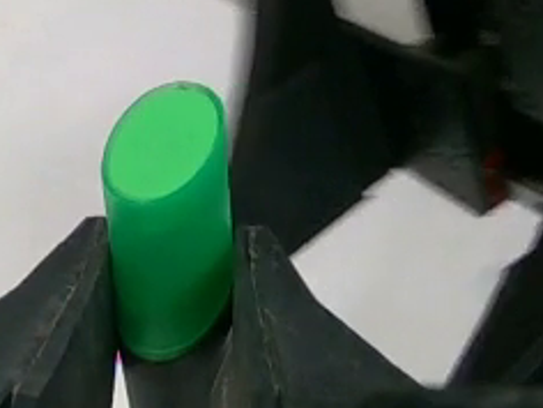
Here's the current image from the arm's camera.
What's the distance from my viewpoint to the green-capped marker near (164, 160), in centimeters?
12.8 cm

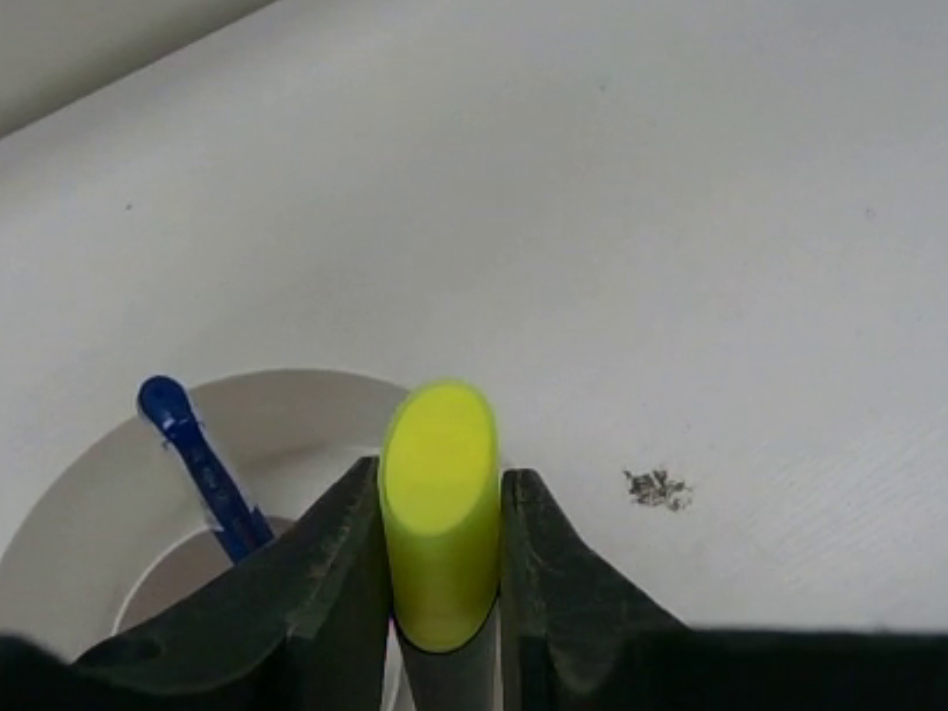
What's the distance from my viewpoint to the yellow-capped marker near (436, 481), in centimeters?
11.6 cm

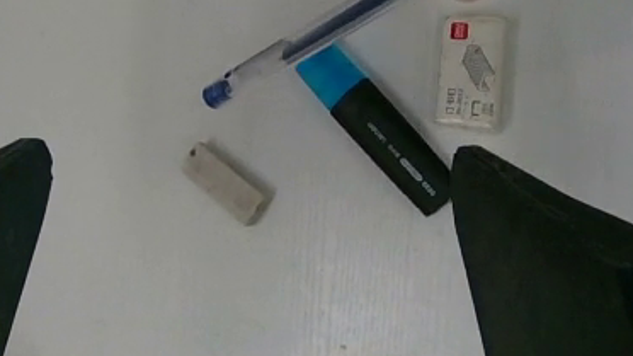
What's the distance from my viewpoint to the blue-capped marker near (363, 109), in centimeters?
33.8 cm

